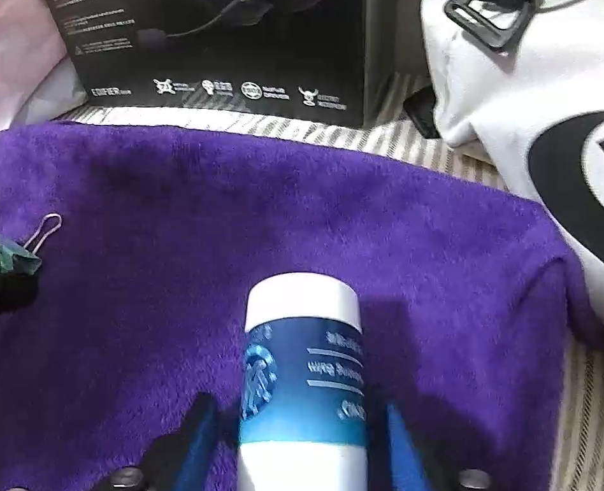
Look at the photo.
Relative to the camera, the towel at [230, 201] sits at a depth of 0.168m.
The blue-and-white balm bottle at [303, 418] lies at roughly 0.088m from the camera.
In camera coordinates, point [225, 298] has a depth of 0.149m.
The actual distance between point [353, 252] and the blue-and-white balm bottle at [303, 418] is close to 0.077m.
Comparing how far point [353, 252] and point [267, 392] are from the camera, the farther is point [353, 252].
